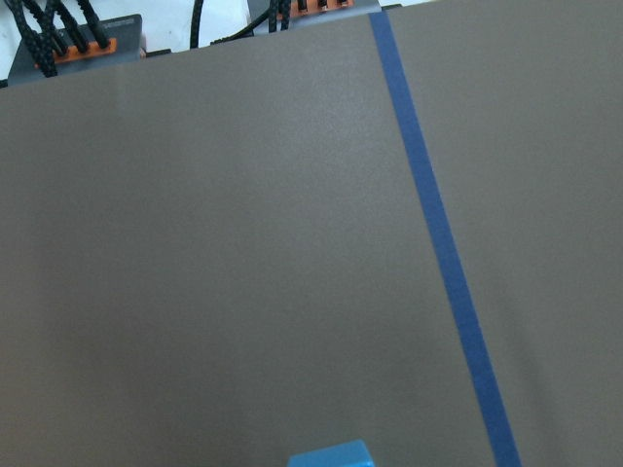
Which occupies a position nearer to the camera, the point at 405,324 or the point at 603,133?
the point at 405,324

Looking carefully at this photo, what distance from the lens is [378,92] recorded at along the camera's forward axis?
23.0 centimetres

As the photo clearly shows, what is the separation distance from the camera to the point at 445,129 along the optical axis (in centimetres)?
22.4

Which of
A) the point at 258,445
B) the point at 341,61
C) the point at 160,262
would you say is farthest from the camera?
the point at 341,61

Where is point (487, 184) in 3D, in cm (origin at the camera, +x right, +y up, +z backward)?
(8.4, 2.3, -21.6)

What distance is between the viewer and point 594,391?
19.1 cm

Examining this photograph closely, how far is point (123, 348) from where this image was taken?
19.7cm

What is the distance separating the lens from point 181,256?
208 millimetres

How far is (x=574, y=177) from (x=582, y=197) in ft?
0.033

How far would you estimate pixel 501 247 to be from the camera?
20.8 centimetres

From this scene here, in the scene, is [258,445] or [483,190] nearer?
[258,445]

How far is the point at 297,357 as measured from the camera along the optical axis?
0.196 m

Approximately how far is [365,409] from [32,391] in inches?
5.61

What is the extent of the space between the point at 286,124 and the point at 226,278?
82mm

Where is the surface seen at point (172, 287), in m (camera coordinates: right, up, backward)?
(-0.063, -0.025, -0.204)

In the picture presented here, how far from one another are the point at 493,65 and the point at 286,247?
14.4 cm

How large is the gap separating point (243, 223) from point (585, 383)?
166 mm

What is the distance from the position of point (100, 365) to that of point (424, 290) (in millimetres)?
146

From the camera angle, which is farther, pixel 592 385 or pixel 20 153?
pixel 20 153

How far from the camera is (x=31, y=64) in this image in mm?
323

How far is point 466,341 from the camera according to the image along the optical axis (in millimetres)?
197

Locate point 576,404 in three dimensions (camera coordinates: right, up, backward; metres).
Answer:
(0.112, -0.073, -0.190)

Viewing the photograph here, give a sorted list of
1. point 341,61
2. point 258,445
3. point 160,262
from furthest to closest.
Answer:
point 341,61 > point 160,262 > point 258,445
